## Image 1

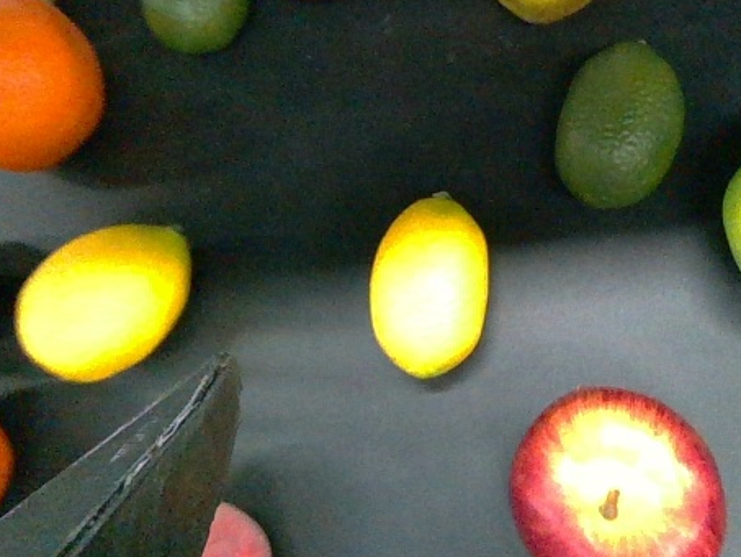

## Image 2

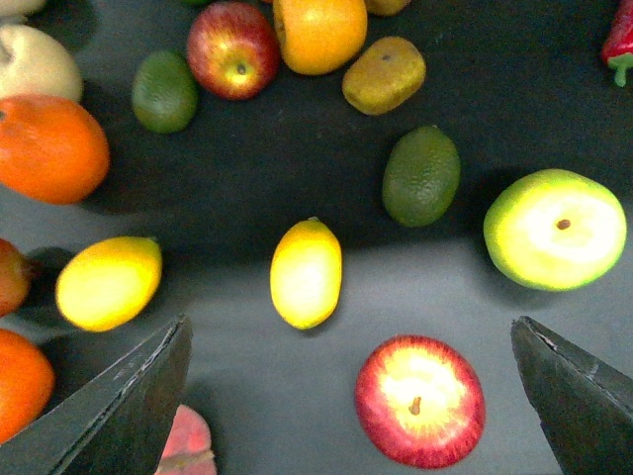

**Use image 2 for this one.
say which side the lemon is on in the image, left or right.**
left

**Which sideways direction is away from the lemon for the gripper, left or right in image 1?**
right

